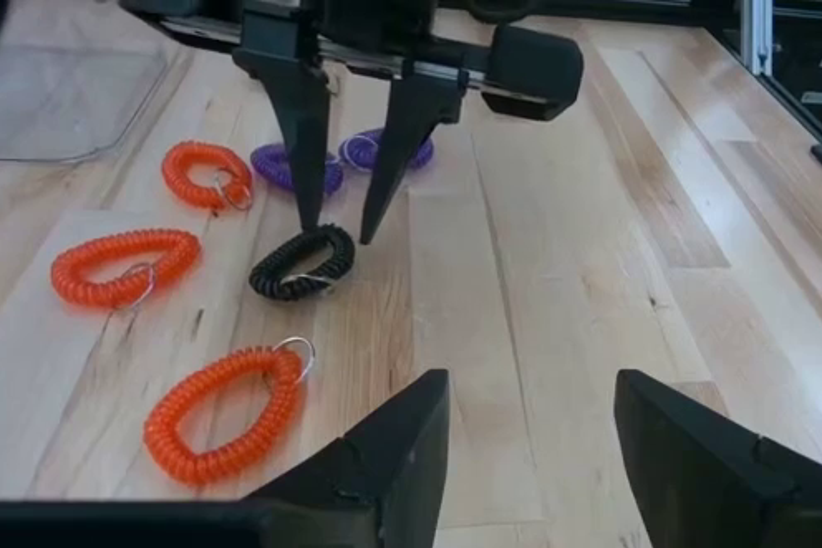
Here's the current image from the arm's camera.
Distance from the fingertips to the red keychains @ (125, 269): 0.237 metres.
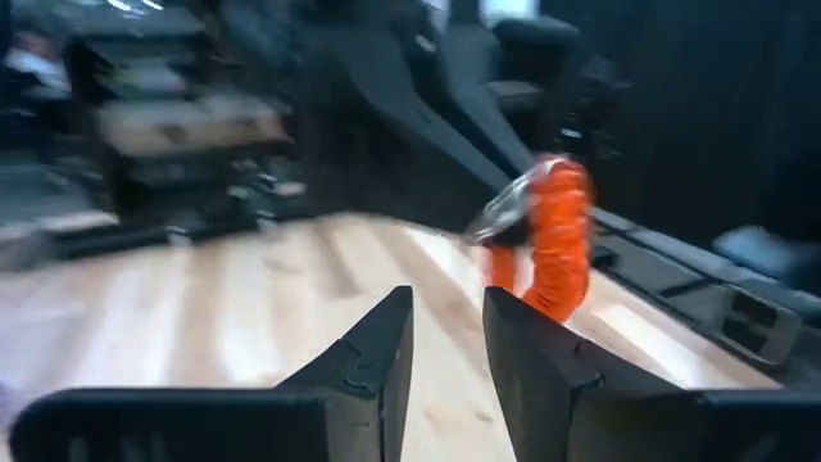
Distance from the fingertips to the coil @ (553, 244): 0.031 metres.
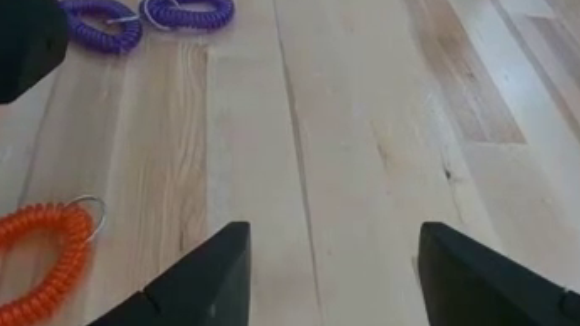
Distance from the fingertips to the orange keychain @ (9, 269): 0.159 metres.
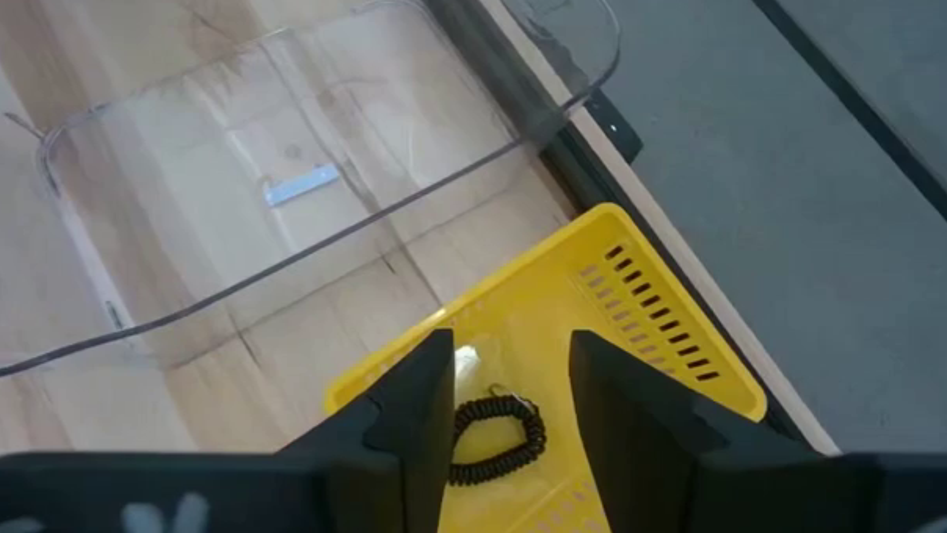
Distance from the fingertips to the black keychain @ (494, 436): 0.150 metres.
